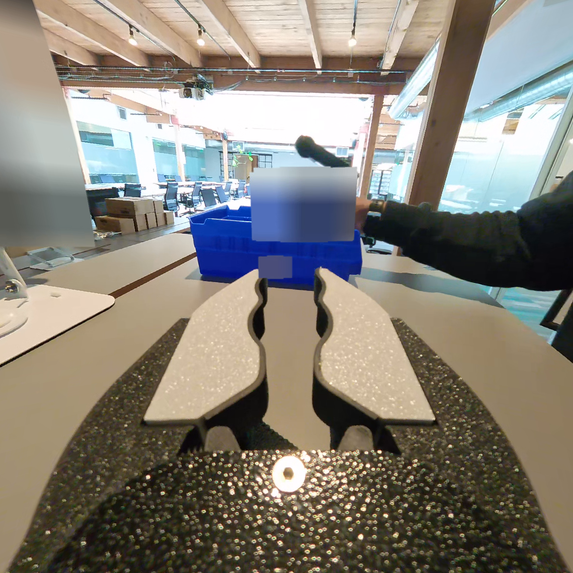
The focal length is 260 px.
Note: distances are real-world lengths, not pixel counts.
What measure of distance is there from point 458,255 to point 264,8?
5.05 metres

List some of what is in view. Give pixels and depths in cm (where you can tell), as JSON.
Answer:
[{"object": "clear stand", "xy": [45, 308]}, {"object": "grey table", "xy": [79, 372], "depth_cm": 24.1}, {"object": "wooden post", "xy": [443, 117], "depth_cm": 146.5}]

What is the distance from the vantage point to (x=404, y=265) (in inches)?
24.32

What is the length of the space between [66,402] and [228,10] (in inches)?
215.04

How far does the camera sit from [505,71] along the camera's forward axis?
10.000 ft

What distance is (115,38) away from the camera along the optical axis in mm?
4844

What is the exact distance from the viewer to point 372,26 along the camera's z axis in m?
4.01

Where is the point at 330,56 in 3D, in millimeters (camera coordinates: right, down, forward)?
(813, -4204, 5008)

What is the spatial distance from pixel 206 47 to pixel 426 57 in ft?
12.90

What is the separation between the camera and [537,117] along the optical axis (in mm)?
2679

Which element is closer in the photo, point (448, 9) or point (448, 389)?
point (448, 389)

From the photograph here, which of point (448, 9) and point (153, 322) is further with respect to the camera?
point (448, 9)

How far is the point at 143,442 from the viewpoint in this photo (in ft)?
0.19

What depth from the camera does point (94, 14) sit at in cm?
428.2

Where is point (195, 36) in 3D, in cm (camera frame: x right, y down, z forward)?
(-155.2, -427.0, 474.4)

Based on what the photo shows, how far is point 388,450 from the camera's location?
60mm

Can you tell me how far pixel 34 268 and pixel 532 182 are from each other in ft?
13.41

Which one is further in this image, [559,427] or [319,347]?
[559,427]
